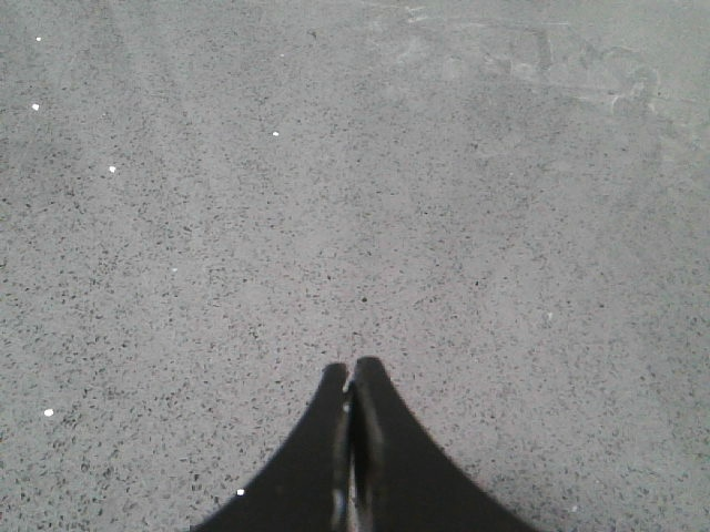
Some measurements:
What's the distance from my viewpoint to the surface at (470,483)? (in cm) About 7.0 cm from the camera.
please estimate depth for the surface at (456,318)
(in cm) About 33.0 cm from the camera.
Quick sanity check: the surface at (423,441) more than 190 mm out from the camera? No
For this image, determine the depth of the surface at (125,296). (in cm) I'd say 32.3 cm.
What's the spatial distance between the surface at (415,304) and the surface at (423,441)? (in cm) My estimate is 25.4 cm.
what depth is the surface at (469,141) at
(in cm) 43.8 cm.
